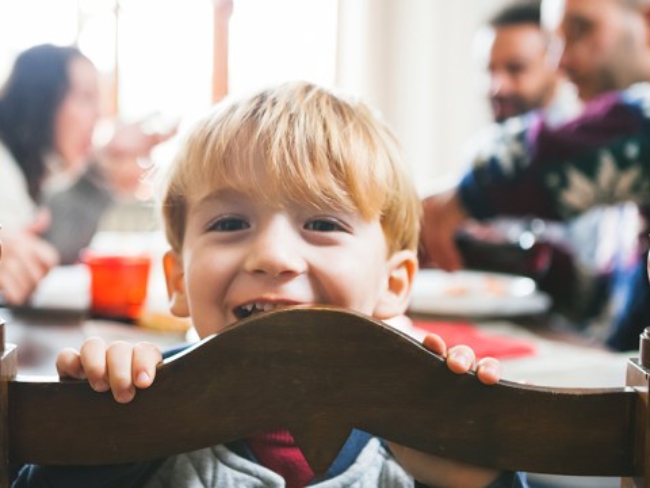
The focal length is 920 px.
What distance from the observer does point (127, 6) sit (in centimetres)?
345

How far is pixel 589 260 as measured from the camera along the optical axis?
203 cm

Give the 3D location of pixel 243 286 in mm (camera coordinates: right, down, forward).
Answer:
(-73, 38, 811)

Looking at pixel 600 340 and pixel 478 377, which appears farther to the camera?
pixel 600 340

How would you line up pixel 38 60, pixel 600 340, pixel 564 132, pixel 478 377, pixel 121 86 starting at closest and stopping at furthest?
1. pixel 478 377
2. pixel 564 132
3. pixel 600 340
4. pixel 38 60
5. pixel 121 86

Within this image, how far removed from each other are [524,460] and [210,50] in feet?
10.3

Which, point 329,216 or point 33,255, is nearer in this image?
point 329,216

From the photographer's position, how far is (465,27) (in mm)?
3630

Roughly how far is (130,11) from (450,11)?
1243mm

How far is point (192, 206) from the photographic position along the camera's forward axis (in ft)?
2.84

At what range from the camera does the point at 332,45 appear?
11.9 ft

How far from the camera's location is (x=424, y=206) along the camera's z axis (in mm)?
1538

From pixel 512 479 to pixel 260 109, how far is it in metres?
0.40

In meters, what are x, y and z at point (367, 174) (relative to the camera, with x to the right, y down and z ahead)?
(0.04, -0.06, 0.85)

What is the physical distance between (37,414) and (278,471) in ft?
0.85

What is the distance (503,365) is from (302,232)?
0.49 m

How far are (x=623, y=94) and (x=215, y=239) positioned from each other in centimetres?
81

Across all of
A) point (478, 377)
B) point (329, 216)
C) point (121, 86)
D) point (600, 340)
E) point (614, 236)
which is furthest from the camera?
point (121, 86)

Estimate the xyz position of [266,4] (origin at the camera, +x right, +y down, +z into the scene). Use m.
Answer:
(-0.23, -0.92, 3.54)

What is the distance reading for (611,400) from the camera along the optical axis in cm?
63

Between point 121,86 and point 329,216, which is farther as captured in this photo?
point 121,86

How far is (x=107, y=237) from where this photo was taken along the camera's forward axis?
9.23ft

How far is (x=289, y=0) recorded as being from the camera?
353 centimetres
